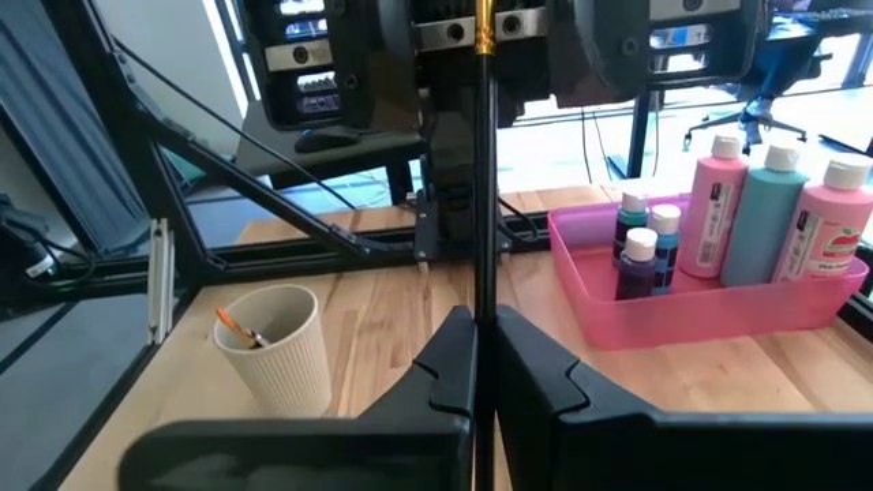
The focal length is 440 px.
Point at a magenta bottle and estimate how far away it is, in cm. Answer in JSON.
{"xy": [719, 175], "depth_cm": 43.9}
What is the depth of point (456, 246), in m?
0.581
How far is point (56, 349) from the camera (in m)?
1.814
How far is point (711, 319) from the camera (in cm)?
40.7
